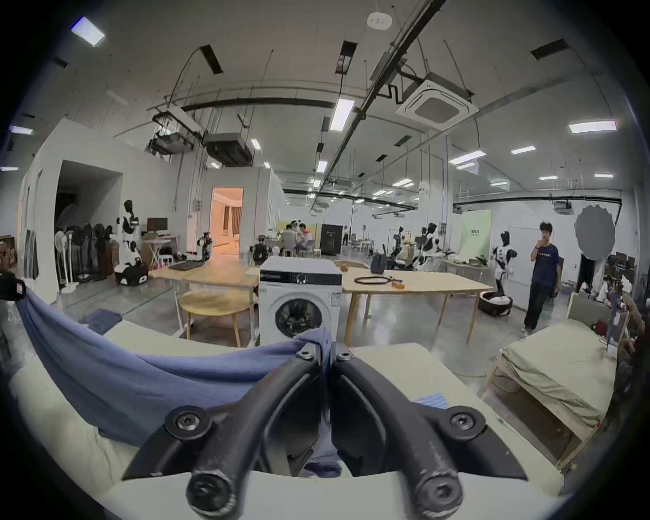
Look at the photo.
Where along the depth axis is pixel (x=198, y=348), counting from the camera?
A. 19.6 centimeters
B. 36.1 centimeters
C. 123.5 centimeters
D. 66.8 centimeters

D

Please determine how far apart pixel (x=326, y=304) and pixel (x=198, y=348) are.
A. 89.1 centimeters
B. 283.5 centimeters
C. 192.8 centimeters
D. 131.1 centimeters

A

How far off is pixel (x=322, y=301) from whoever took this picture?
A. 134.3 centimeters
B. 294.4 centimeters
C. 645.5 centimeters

A

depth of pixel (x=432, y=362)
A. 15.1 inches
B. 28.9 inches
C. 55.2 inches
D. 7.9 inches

B

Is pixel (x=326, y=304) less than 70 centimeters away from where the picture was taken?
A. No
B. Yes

A

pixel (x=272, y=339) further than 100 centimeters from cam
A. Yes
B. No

A

